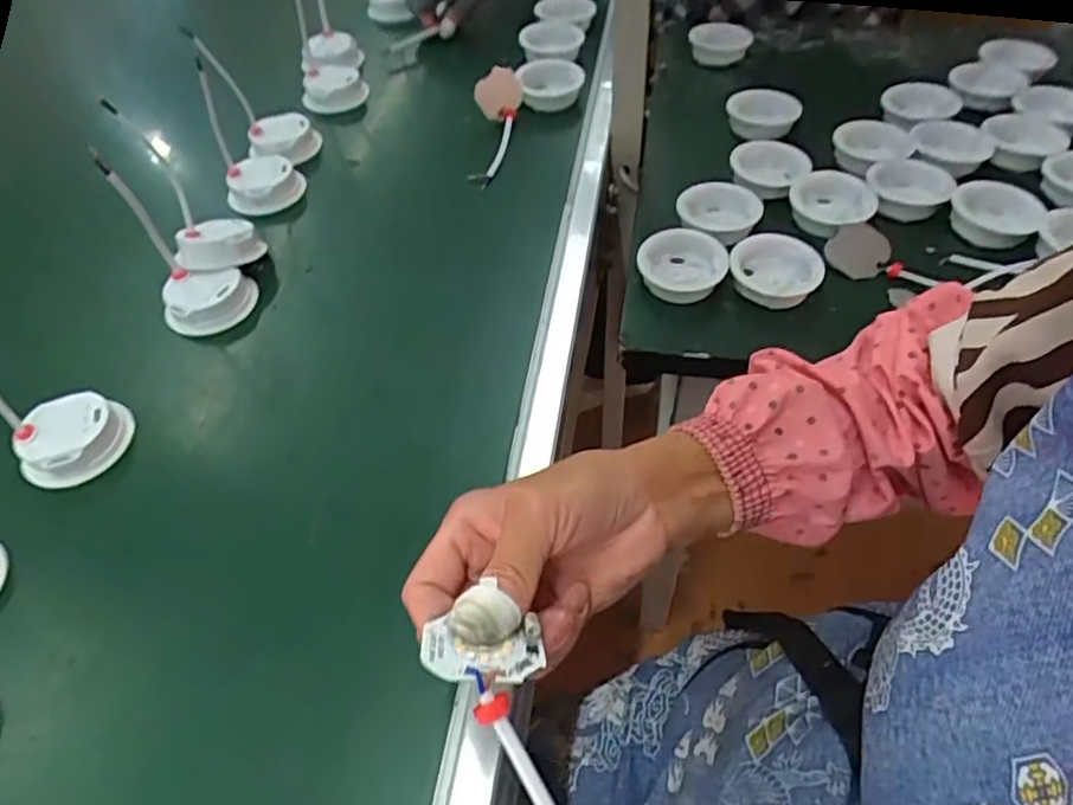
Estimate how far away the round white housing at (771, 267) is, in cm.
54.9
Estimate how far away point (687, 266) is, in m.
0.543
